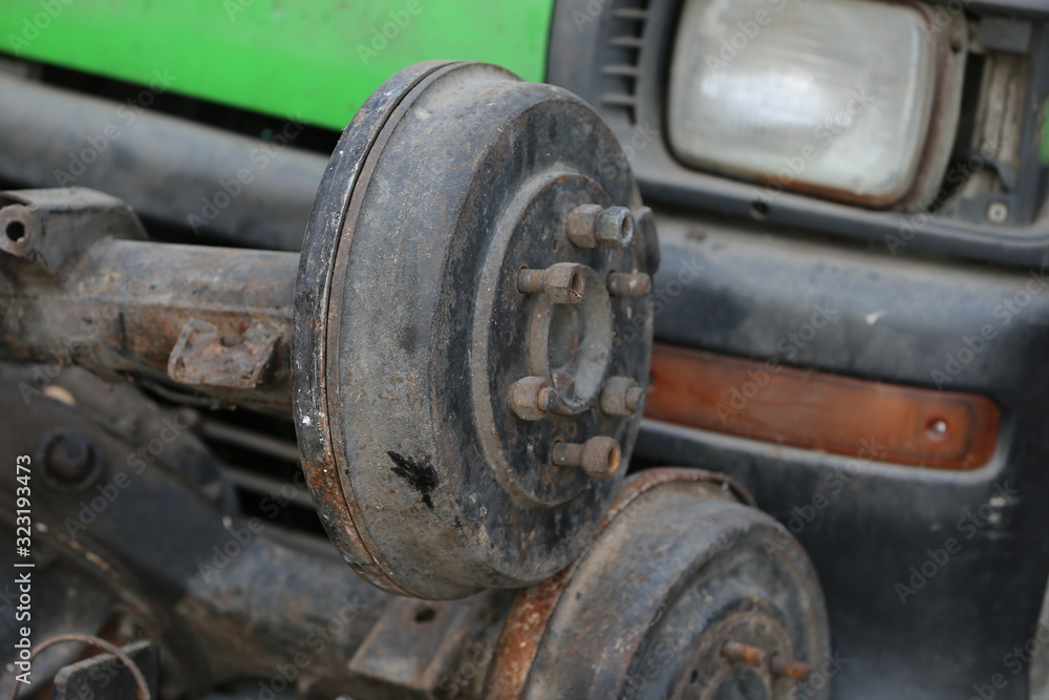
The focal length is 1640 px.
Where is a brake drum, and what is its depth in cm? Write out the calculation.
Position in the image: (472, 331)
Edges: (451, 595), (489, 66)
Size in pixels = √((489 − 451)² + (595 − 66)²) = 530 px
Real size ≈ 25.9 cm
Distance = focal length × real size ÷ size in pixels = 1640 × 25.9 ÷ 530 = 80.1 cm
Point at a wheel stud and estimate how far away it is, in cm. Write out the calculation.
Position in the image: (589, 457)
Edges: (550, 453), (619, 459)
Size in pixels = √((619 − 550)² + (459 − 453)²) = 69 px
Real size ≈ 3.6 cm
Distance = focal length × real size ÷ size in pixels = 1640 × 3.6 ÷ 69 = 85.6 cm
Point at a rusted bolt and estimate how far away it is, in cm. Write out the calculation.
Position in the image: (766, 661)
Edges: (722, 648), (811, 675)
Size in pixels = √((811 − 722)² + (675 − 648)²) = 93 px
Real size ≈ 5.3 cm
Distance = focal length × real size ÷ size in pixels = 1640 × 5.3 ÷ 93 = 93.5 cm
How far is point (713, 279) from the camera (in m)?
1.021
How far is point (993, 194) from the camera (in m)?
1.004
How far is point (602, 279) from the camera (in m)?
0.876
